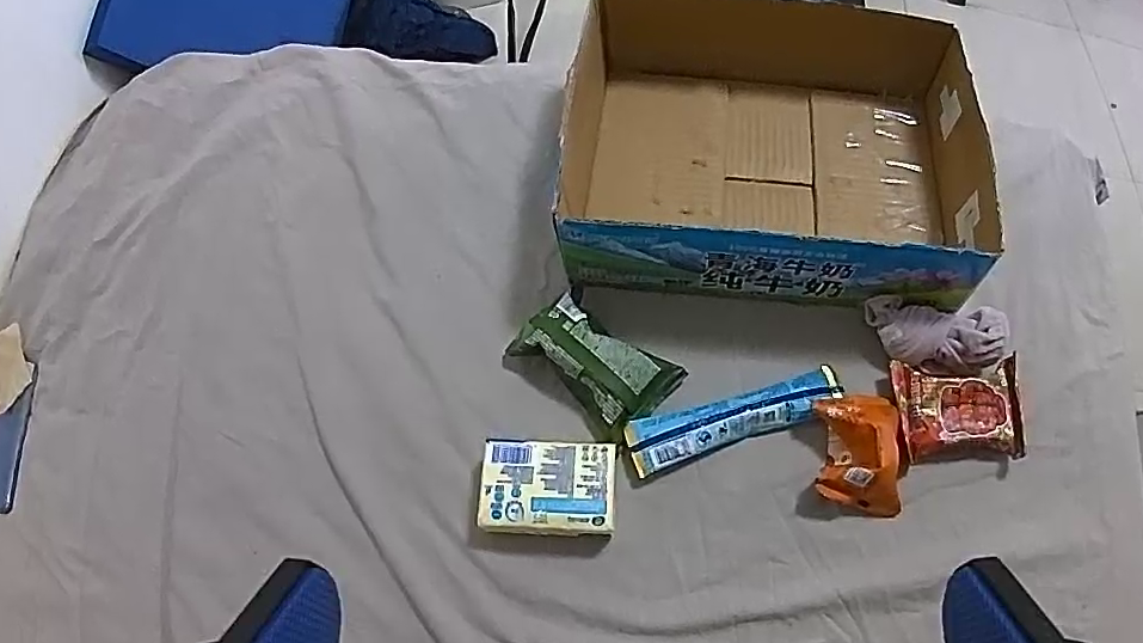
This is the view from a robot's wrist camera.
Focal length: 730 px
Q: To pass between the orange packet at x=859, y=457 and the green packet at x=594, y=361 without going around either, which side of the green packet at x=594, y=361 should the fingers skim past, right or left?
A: right
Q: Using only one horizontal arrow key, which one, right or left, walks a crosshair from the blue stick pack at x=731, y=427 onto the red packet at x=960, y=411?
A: right
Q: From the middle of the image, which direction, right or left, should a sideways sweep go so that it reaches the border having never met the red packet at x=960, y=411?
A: left
